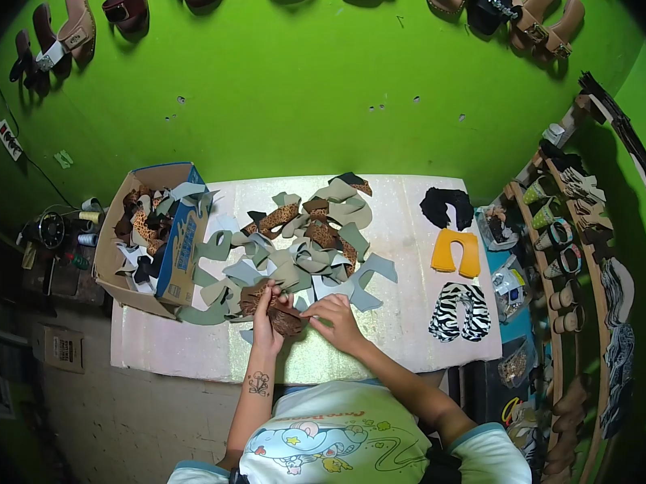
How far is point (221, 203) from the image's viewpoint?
71.6 cm

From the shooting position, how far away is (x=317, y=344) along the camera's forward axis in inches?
22.39

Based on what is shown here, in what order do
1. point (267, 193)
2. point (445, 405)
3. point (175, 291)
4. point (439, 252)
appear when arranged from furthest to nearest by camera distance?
point (267, 193) → point (439, 252) → point (175, 291) → point (445, 405)

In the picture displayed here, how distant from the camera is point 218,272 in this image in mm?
620

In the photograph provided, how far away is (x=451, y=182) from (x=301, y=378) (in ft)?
2.438

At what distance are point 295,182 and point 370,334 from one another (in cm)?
48.3

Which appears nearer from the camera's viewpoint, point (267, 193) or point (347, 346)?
point (347, 346)

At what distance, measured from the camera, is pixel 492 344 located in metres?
0.537

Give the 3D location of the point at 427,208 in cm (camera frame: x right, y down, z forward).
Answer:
(32.0, -10.2, 70.9)

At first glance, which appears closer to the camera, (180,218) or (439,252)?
(180,218)

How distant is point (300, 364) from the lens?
543mm

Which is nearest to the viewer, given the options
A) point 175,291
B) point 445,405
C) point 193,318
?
point 445,405

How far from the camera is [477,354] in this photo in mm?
540

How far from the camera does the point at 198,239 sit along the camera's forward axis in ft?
2.128

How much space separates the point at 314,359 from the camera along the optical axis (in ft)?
1.813

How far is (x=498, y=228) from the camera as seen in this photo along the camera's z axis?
765 millimetres

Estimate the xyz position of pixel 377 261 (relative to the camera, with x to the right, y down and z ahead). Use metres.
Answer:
(0.145, 0.053, 0.647)

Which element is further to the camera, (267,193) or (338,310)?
(267,193)

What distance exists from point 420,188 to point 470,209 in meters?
0.177

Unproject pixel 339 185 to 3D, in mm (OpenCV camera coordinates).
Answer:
(49, -168, 726)

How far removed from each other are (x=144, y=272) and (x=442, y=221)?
85.0 centimetres

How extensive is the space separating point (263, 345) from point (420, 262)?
0.469 metres

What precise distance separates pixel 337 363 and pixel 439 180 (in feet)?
2.101
